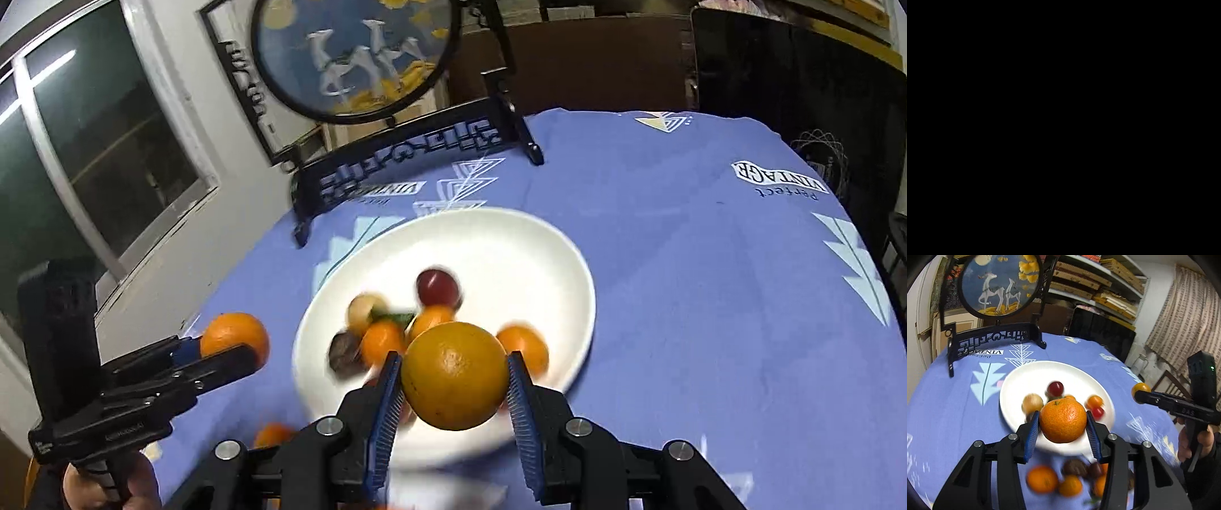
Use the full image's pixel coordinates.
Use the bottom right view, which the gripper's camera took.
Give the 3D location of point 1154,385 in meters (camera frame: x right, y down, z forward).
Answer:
(0.700, 0.008, 0.714)

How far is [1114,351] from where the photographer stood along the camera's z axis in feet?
4.81

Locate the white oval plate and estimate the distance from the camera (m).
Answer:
(1033, 372), 0.312 m

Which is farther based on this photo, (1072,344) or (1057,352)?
(1072,344)

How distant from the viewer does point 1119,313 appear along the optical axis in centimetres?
122.3

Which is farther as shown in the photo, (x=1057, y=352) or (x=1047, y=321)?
(x=1047, y=321)

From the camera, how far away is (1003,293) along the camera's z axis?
0.905 ft

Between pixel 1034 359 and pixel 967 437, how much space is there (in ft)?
1.06

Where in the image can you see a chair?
[1171,383]

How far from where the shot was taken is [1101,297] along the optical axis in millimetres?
1063

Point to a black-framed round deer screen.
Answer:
(997, 284)

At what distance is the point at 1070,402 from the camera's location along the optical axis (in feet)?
0.36

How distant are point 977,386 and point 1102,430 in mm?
289

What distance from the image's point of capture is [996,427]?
0.19 meters

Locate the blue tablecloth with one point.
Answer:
(946, 412)

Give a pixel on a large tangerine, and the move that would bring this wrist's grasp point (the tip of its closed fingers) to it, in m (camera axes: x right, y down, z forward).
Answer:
(1063, 420), offset (0.001, -0.005, -0.033)

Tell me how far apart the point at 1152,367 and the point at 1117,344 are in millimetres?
571

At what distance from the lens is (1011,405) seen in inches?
8.74

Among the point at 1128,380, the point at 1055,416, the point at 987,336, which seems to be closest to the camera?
the point at 1055,416

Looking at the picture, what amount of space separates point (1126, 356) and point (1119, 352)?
18.0 centimetres

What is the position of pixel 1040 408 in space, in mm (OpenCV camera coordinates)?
(-41, 45, 221)

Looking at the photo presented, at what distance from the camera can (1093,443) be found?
8.0cm
